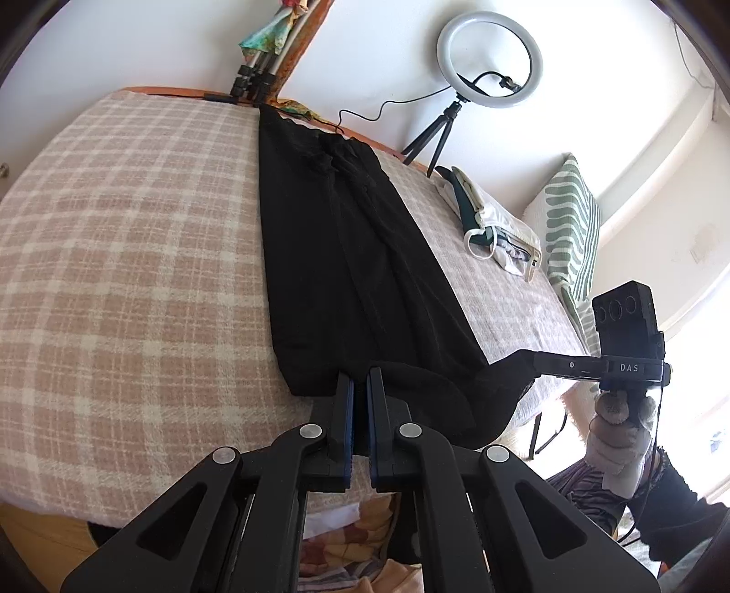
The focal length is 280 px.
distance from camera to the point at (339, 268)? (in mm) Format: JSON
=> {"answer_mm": 248}
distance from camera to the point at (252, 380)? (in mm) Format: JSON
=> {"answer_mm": 159}
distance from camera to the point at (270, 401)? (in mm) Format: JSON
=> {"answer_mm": 157}
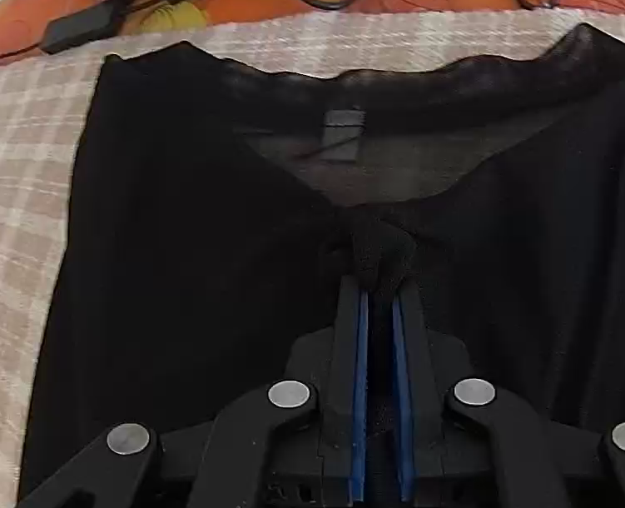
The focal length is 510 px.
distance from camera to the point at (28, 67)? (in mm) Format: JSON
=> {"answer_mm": 280}
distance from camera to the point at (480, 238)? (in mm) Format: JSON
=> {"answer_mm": 133}
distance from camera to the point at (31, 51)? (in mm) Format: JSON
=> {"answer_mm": 292}
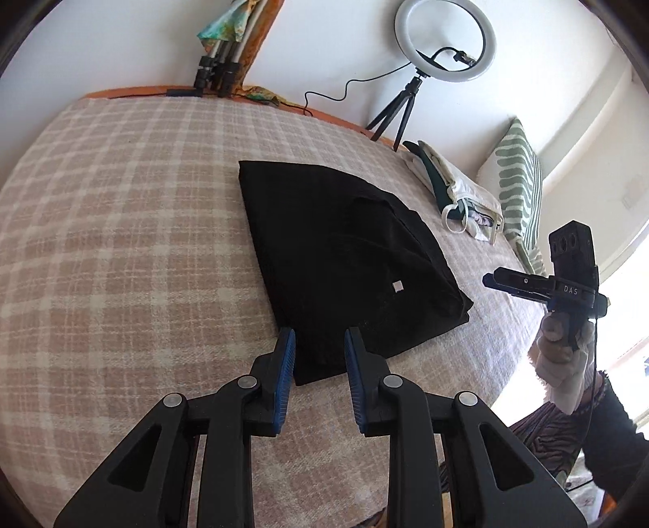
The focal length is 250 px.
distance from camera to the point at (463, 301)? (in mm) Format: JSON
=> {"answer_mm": 248}
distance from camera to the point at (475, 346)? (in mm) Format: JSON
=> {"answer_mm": 253}
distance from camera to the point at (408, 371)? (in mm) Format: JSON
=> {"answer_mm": 190}
